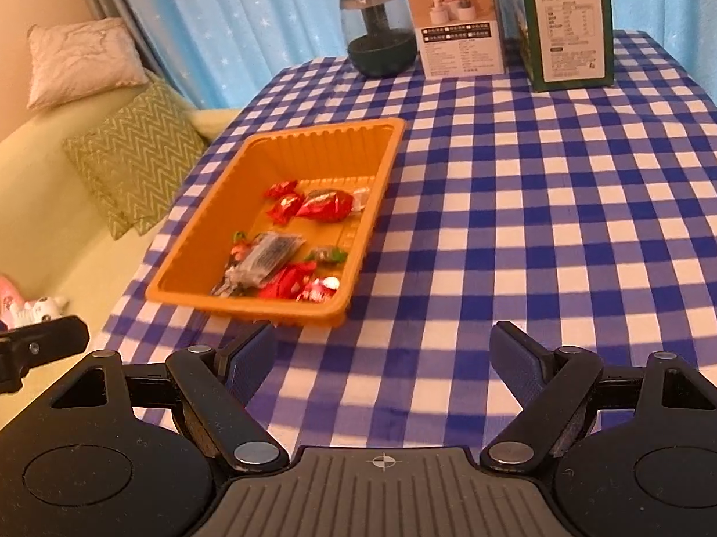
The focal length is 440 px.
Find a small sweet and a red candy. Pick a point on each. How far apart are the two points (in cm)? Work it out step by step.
Small sweet: at (327, 206), depth: about 46.3 cm
Red candy: at (285, 208), depth: about 49.6 cm
Gap in the image plane: about 5.3 cm
Depth gap = 49.6 - 46.3 = 3.3 cm
Straight-line distance = sqrt(gap in the image plane^2 + depth gap^2) = sqrt(5.3^2 + 3.3^2) = 6.2 cm
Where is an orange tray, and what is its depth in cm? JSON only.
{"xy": [350, 156], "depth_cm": 51.8}
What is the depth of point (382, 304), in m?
0.381
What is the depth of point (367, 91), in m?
0.717
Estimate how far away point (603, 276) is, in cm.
34.0
